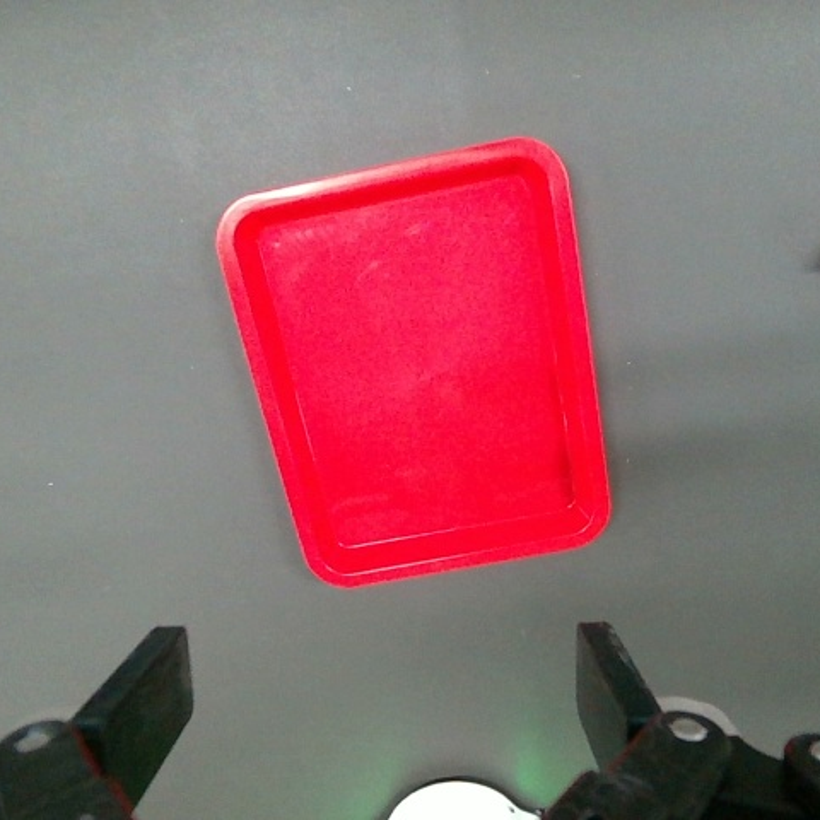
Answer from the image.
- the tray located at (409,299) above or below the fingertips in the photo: above
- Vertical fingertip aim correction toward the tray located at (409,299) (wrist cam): up
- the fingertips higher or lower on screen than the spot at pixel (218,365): lower
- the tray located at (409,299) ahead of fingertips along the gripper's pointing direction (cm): 38.0
